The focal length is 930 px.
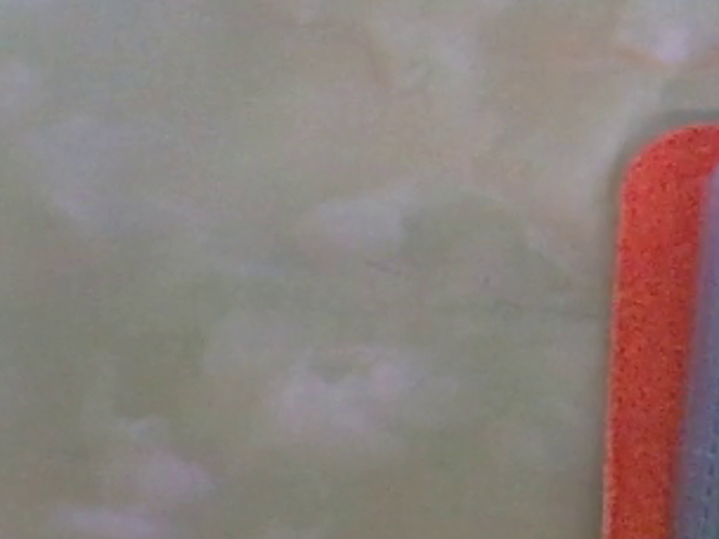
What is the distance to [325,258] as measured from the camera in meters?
0.10

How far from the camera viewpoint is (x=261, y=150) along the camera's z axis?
9.8cm

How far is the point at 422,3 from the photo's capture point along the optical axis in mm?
100

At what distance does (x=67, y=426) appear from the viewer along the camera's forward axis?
96 mm

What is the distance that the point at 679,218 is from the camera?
0.10 meters

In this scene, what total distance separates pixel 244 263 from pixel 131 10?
2.9 centimetres

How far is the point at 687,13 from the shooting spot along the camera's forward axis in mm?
102

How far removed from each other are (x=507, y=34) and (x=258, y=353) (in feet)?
0.14

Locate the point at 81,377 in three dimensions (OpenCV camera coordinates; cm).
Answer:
(-3.0, 1.1, 9.6)

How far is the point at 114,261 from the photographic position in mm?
97

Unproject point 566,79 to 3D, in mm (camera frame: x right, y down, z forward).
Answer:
(21, -19, 101)

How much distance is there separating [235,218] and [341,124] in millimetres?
15

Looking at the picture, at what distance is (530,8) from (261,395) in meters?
0.05

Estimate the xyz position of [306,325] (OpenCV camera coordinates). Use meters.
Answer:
(-0.006, 0.006, 0.098)

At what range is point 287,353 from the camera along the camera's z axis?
0.10 meters

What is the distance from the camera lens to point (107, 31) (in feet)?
0.32

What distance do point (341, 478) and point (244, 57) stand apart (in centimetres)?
4.5

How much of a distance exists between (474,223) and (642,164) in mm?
18
